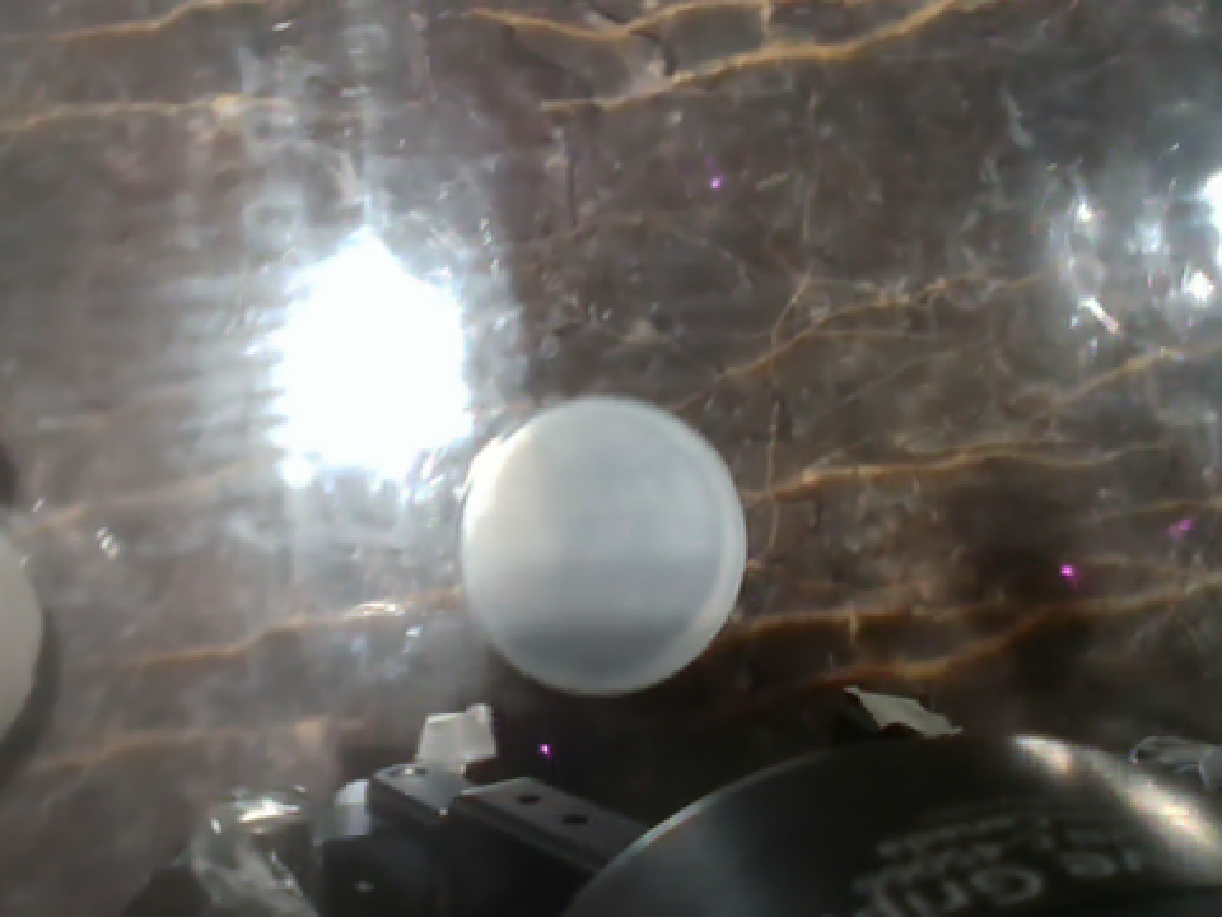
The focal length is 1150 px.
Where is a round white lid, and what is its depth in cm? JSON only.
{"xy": [602, 510], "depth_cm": 25.7}
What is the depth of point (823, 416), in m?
0.275
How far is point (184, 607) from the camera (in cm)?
26.9
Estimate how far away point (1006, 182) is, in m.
0.278
